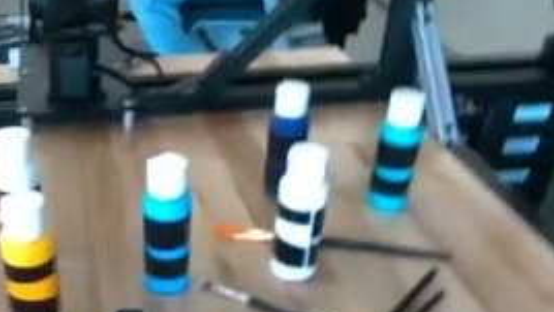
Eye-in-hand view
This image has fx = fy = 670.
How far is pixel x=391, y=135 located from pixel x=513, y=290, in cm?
15.2

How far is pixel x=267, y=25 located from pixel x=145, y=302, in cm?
37.0

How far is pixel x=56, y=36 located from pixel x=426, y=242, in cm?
41.1

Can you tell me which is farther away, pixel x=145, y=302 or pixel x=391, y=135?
pixel x=391, y=135

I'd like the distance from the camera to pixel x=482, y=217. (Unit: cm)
60.8

